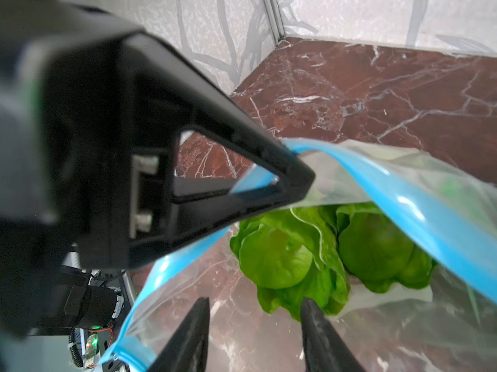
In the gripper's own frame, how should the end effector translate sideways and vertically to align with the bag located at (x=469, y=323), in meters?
It's 0.225 m to the right and 0.127 m down in the gripper's frame.
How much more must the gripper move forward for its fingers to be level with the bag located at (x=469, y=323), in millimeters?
75 mm or so.
